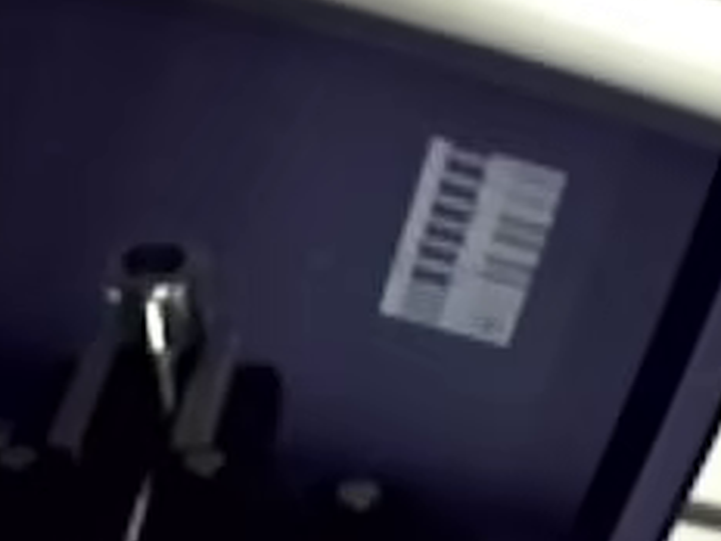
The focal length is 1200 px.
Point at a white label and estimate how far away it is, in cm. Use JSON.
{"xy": [486, 203], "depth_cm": 30.4}
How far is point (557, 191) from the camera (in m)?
0.302
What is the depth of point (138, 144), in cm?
30.0
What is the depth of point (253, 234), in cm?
30.9
